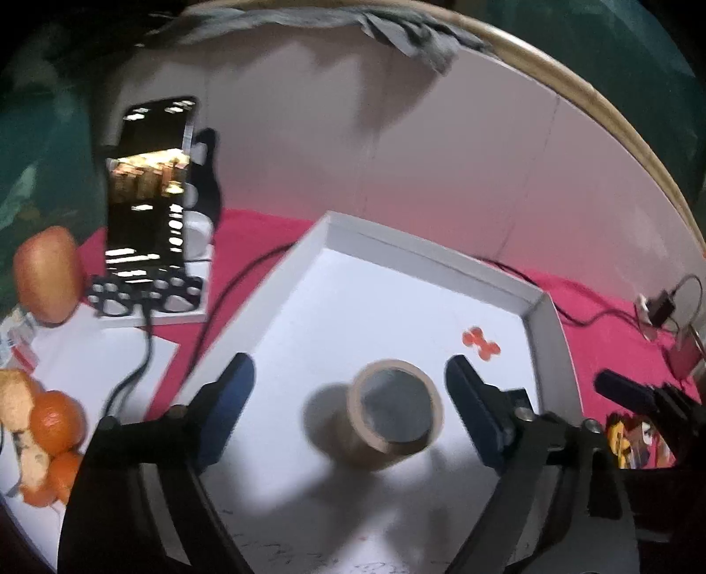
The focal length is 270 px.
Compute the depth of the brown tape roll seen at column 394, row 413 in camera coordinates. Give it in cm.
It's roughly 16.0cm from the lens.
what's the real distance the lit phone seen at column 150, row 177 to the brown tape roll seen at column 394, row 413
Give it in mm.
About 243mm.
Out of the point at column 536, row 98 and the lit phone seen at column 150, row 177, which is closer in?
Closer: the lit phone seen at column 150, row 177
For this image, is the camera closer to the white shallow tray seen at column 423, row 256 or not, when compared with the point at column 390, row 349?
no
